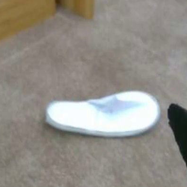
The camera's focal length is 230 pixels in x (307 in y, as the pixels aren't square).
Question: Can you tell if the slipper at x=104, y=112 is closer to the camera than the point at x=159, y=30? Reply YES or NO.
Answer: YES

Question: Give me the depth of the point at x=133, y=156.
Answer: 49.6 cm

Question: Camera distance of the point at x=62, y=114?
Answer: 52.5 cm

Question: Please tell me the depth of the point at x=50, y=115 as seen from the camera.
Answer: 52.1 cm

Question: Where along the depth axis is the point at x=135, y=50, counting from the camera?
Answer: 76.2 cm

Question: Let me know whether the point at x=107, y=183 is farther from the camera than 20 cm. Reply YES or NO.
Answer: YES

